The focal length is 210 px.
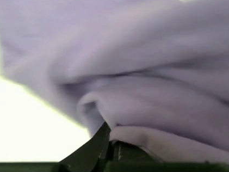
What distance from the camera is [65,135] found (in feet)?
0.74

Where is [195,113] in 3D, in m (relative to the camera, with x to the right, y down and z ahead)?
(0.053, 0.017, 0.136)

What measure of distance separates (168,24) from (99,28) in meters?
0.05

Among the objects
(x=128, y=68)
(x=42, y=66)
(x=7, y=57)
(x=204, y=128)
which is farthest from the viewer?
(x=7, y=57)

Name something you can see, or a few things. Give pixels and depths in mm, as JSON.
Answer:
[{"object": "cloth", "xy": [171, 80], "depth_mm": 147}]

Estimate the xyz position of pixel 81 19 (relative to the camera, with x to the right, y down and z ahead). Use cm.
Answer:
(-2.6, -5.3, 17.9)

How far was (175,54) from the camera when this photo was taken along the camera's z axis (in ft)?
0.46

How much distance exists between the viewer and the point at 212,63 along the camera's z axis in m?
0.14

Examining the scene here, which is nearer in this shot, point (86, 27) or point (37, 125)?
point (86, 27)

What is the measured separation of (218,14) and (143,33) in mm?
47

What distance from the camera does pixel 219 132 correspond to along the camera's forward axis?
0.13 m

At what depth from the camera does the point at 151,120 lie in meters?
0.13

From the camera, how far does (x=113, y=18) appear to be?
162 mm

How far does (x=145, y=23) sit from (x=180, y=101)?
5.5cm

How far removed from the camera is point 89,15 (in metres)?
0.18

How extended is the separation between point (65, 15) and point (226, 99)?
142 millimetres

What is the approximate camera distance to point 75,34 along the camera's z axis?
0.569 feet

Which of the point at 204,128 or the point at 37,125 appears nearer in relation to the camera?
the point at 204,128
